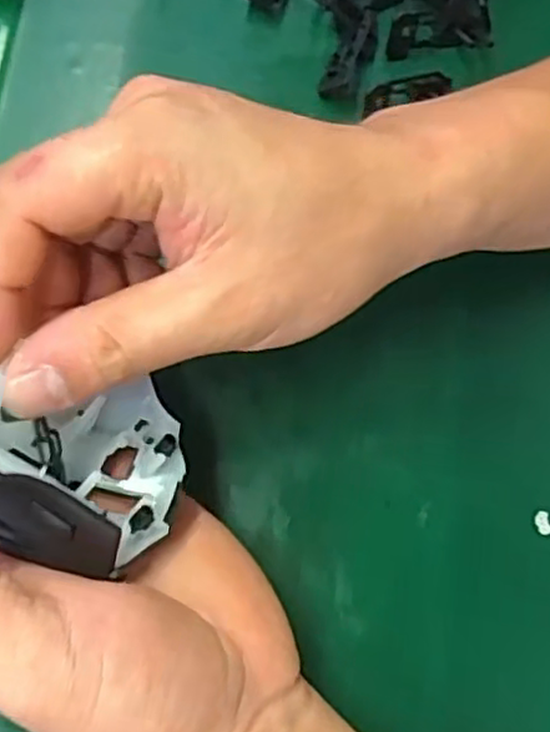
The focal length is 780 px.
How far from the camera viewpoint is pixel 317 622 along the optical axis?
0.950 feet

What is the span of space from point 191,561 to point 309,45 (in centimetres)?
23.0

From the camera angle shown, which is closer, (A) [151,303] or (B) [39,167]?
(B) [39,167]

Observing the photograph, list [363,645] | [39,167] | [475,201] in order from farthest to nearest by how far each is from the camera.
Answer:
[363,645] > [475,201] > [39,167]

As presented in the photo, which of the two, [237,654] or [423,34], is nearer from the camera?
[237,654]

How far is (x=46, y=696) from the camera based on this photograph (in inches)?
7.17

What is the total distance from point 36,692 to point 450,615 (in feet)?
0.557

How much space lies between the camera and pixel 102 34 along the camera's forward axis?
33.1 cm

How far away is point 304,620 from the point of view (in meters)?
0.289

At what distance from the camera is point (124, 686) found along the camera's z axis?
0.189 meters

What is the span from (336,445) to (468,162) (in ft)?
0.388

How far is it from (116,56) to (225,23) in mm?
53

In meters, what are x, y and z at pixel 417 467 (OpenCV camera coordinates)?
(0.054, 0.038, 0.309)

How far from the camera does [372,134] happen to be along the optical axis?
239mm

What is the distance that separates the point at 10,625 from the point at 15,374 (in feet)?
0.211

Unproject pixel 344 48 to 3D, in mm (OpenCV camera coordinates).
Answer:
(30, -142, 343)

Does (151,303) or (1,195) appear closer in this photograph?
(1,195)

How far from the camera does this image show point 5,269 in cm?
19.9

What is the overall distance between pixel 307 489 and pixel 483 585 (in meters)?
0.074

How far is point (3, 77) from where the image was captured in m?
0.330

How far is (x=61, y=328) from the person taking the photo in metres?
0.209

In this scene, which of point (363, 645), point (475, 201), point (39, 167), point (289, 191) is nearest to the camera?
point (39, 167)

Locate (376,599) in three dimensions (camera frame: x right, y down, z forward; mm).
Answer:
(36, 86, 296)
